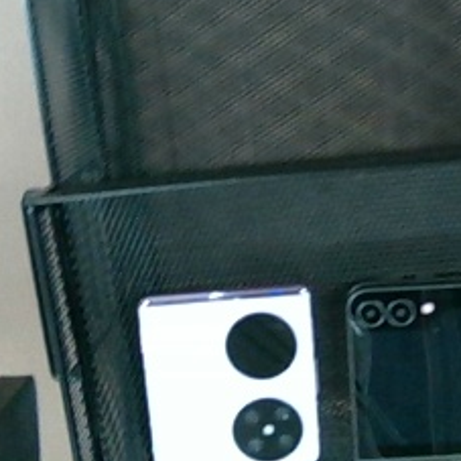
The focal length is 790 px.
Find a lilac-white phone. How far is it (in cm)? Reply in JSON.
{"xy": [232, 382], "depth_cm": 34.3}
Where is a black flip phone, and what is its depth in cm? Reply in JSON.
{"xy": [429, 370], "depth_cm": 34.4}
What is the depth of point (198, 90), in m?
0.468
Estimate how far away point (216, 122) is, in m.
0.471
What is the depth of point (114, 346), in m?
0.405
